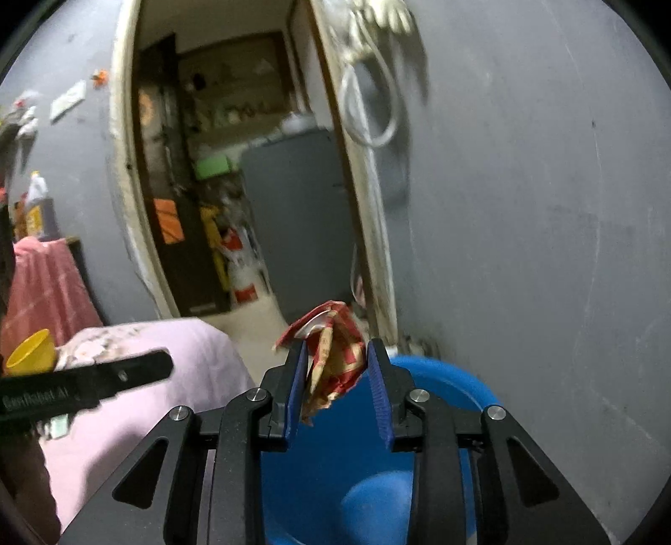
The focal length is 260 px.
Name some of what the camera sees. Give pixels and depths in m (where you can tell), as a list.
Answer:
- yellow bowl [33, 352]
- open doorway [235, 209]: 1.547 m
- blue bin [441, 382]: 0.270 m

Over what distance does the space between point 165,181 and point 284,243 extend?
901 millimetres

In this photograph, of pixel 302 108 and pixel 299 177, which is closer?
pixel 299 177

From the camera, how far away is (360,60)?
50.6 centimetres

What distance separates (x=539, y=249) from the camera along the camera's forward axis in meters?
0.366

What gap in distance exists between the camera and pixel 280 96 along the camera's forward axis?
1641 mm

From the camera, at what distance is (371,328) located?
103.4 centimetres

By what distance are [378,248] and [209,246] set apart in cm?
110.1

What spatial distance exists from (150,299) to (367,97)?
35.78 inches

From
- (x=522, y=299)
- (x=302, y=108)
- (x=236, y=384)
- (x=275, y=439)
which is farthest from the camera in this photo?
(x=302, y=108)

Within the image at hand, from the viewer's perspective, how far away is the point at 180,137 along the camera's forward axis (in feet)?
3.911

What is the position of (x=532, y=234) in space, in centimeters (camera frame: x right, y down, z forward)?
(36.5, -7.4, 37.5)

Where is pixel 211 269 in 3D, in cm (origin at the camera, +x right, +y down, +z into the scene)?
(-75.3, -2.4, 145.6)

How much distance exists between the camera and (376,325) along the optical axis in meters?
0.971

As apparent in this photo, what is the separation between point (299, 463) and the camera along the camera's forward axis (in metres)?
0.277

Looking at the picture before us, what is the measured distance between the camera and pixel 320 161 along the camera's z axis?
1.058 m

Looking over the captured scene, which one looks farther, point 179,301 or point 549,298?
point 179,301

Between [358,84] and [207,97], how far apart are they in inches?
61.74
